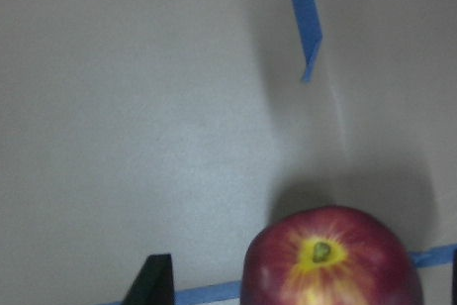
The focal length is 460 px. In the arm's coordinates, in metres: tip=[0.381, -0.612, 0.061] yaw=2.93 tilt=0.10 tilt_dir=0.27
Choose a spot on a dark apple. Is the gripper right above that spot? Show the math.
Dark apple: at (327, 269)
Going straight down, the gripper lands at: (311, 213)
Offset right in the picture ~ 0.006 m
Offset up in the picture ~ -0.013 m
Picture right, in the arm's axes = (cos(yaw), sin(yaw)) = (cos(2.93), sin(2.93)) = (-0.978, 0.210)
Picture up, in the arm's axes = (-sin(yaw), cos(yaw)) = (-0.210, -0.978)
Move = offset right * picture right + offset up * picture up = 0.006 * (-0.978, 0.210) + (-0.013) * (-0.210, -0.978) = (-0.003, 0.014) m
Target = tip + move = (0.381, -0.612) + (-0.003, 0.014) = (0.378, -0.598) m
Length of the move = sqrt((-0.003)**2 + 0.014**2) = 0.014 m
Lined up (within 0.02 m)? 0.014 < 0.02, so yes
